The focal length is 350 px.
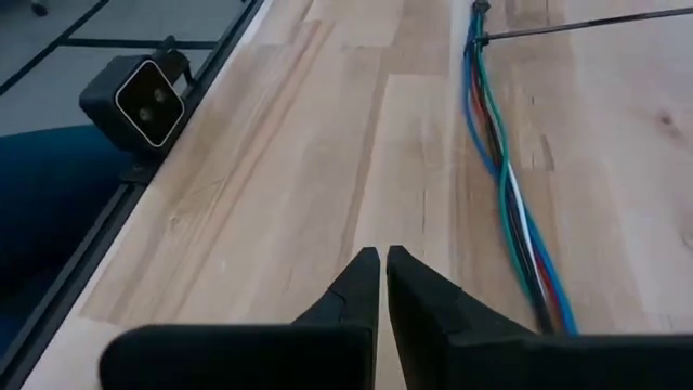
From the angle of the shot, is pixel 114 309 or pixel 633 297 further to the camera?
pixel 114 309

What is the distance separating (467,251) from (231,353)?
16.0 centimetres

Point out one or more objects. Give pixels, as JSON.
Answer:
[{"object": "cables", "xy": [509, 206]}, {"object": "wires", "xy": [501, 147]}]

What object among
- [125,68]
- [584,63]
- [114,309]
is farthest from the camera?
[584,63]

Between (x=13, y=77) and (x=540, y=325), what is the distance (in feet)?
7.81

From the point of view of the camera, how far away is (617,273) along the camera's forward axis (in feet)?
0.53

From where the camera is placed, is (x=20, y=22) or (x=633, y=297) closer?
(x=633, y=297)

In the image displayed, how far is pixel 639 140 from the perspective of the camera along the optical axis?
203 millimetres

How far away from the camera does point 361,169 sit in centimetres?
21.7

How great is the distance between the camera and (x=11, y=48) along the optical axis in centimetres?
186.3

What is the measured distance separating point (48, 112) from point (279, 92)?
174.4 centimetres

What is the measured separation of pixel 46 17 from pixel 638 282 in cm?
287.8

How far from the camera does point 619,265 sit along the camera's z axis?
0.16 metres

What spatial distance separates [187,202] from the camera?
0.22 metres

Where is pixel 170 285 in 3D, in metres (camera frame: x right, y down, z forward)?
(-0.096, 0.047, 0.187)

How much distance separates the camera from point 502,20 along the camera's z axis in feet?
0.95

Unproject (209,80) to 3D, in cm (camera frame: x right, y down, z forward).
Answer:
(-11.6, -9.8, 29.0)

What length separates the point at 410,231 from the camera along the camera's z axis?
0.616ft
